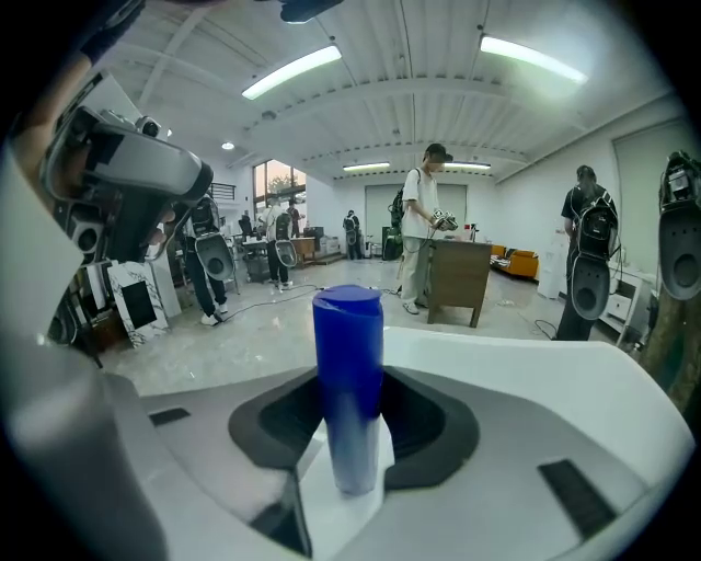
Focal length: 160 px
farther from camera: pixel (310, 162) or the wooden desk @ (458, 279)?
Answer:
pixel (310, 162)
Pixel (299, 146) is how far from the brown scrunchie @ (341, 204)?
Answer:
I don't see any brown scrunchie in this image.
